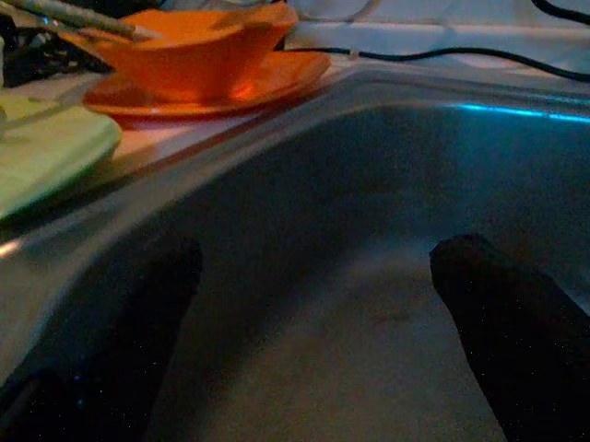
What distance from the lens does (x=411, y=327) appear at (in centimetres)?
31.0

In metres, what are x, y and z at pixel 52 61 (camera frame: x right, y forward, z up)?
(-0.305, 0.465, 0.193)

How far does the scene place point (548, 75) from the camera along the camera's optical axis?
0.319m

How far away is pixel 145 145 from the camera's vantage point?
0.263 m

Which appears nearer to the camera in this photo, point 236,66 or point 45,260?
point 45,260

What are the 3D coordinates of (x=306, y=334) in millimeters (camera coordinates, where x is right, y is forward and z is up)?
(9, 307, -99)

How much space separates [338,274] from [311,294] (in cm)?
3.4

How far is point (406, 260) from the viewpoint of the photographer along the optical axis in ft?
1.161

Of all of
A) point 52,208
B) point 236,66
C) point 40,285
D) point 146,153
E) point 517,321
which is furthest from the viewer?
point 236,66

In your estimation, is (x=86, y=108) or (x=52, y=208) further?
(x=86, y=108)

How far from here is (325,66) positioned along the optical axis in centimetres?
34.6

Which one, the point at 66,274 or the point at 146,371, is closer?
the point at 146,371

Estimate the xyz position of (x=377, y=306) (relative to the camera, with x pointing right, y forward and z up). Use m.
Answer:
(0.073, 0.330, -0.081)

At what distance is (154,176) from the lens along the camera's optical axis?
0.226m

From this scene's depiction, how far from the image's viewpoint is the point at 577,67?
0.309m

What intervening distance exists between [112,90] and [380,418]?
34.7 cm

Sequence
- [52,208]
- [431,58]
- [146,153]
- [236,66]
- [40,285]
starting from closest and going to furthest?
[40,285]
[52,208]
[146,153]
[236,66]
[431,58]

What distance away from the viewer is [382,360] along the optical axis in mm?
288

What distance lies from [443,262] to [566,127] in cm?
23.8

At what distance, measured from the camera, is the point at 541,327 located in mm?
64

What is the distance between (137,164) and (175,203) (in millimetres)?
47

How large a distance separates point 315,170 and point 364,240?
0.094 meters

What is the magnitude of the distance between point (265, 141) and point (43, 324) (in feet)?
0.575
